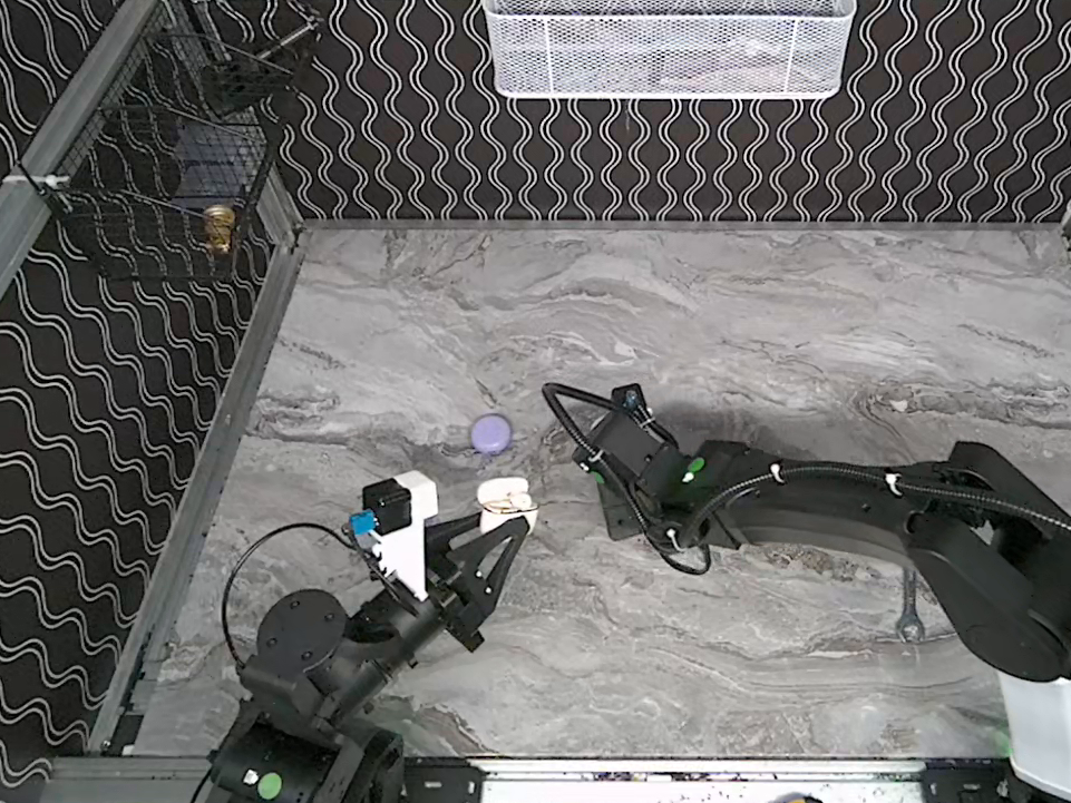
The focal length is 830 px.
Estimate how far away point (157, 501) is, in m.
0.963
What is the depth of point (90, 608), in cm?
83.6
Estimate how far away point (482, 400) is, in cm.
103.9
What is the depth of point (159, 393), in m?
0.958
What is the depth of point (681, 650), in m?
0.855
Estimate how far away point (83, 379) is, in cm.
81.4
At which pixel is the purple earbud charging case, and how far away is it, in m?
(492, 434), 1.004 m
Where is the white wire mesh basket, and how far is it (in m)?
(573, 28), 1.039 m
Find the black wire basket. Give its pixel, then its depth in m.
(166, 166), 0.956 m
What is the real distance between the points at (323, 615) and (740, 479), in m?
0.315
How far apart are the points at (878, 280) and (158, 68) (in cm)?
94.5
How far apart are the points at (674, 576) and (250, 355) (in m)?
0.662
